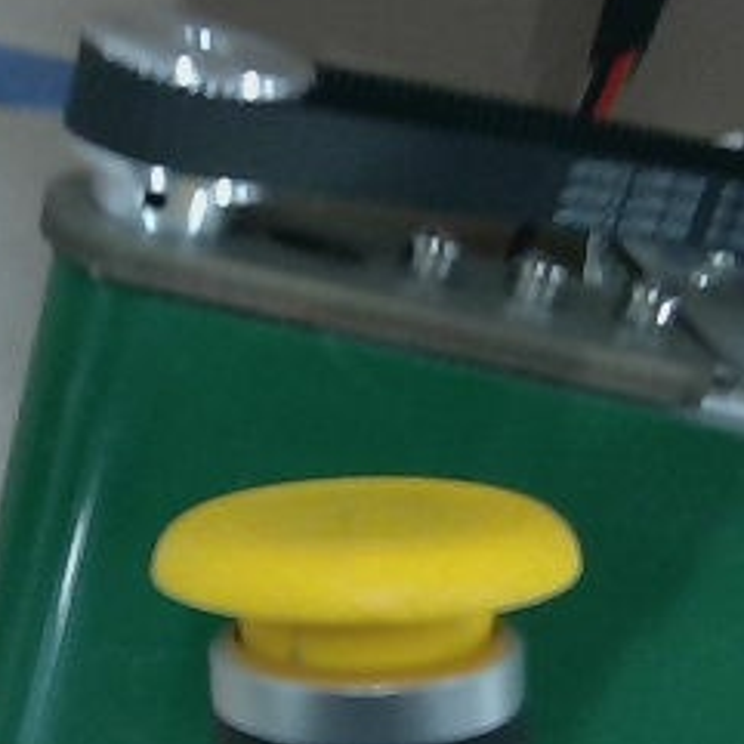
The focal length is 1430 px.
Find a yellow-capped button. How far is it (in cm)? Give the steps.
Position in the image: (350, 578)
Edges: (152, 577), (578, 577)
Apparent size = 578 − 152 = 426 px
Physical size ≈ 4.3 cm
Distance = focal length × physical size ÷ apparent size = 1430 × 4.3 ÷ 426 = 14.4 cm
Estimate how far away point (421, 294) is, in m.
0.17
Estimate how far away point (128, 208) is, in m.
0.17
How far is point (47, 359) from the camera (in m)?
0.17
